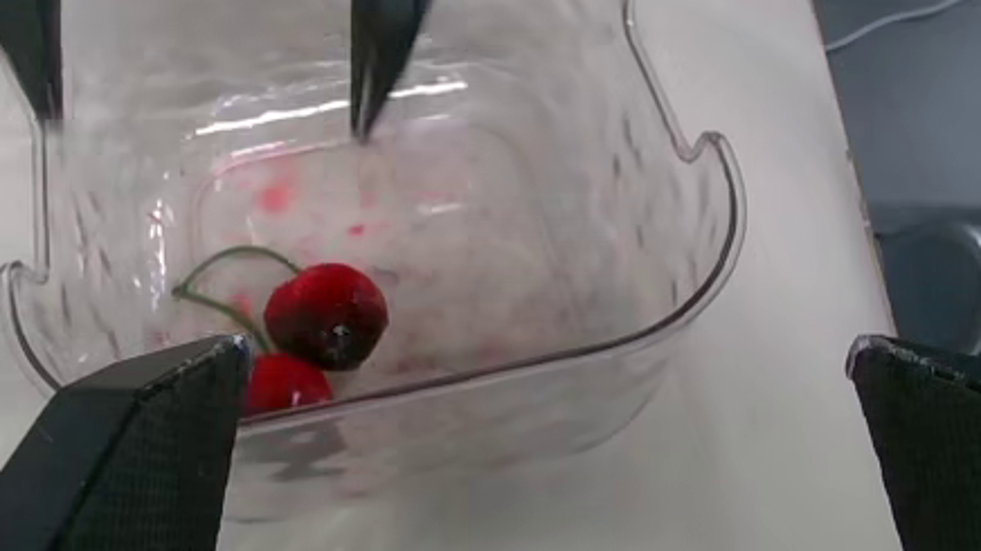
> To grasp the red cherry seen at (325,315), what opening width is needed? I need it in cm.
Approximately 3.0 cm
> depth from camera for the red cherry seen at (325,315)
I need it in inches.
Approximately 9.1 in
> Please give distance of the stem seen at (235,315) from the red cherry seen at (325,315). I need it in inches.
Approximately 1.3 in
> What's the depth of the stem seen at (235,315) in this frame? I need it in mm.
Approximately 248 mm
